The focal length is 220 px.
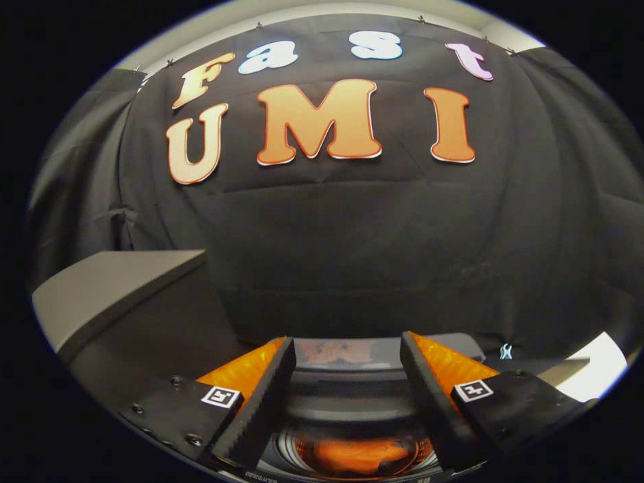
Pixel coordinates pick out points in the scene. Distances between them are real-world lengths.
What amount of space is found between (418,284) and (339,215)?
37.9cm

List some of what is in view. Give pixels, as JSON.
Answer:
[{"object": "grey slanted panel", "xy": [109, 284]}, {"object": "washing machine drum", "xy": [353, 450]}]

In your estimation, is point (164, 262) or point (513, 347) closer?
point (164, 262)

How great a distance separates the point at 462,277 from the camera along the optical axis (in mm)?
666

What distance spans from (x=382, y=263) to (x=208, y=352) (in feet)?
1.885

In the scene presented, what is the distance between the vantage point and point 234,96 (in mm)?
564

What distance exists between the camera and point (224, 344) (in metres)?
0.282

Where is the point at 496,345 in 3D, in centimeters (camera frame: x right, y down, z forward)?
(94.9, 67.6, 78.1)

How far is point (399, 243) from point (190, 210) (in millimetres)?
759

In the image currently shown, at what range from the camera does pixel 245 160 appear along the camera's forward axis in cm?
62.9

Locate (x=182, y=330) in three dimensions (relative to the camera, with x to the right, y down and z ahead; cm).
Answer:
(-18.9, 13.1, 22.0)

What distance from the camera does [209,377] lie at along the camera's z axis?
80mm

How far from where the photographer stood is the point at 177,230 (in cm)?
75.6

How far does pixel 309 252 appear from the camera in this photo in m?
0.696

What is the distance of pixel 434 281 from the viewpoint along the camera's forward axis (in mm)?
680

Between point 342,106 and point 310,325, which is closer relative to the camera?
point 342,106

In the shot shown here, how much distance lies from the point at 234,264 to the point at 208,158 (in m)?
0.446

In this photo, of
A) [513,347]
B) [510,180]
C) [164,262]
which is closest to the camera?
[164,262]
